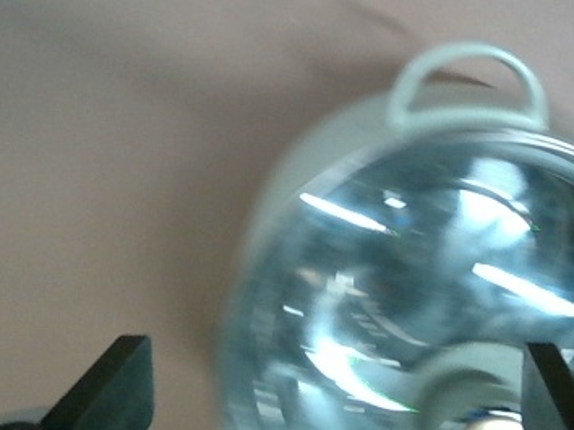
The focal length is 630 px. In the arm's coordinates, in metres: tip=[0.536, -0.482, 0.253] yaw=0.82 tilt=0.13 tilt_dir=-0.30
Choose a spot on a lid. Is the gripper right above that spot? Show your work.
Lid: at (503, 229)
Spot straight below the gripper: (340, 154)
Gap right in the picture ≈ 0.099 m
Gap up in the picture ≈ -0.042 m
Picture right, in the arm's axes = (cos(yaw), sin(yaw)) = (cos(0.82), sin(0.82)) = (0.682, 0.731)
Picture up, in the arm's axes = (-sin(yaw), cos(yaw)) = (-0.731, 0.682)
Move = gap right × picture right + gap up × picture up = 0.099 × (0.682, 0.731) + (-0.042) × (-0.731, 0.682) = (0.098, 0.044) m
Goal = tip + move = (0.536, -0.482) + (0.098, 0.044) = (0.634, -0.438) m
Length of the move = √(0.098² + 0.044²) = 0.107 m
Lined up (within 0.02 m)? 0.107 ≥ 0.02, so no
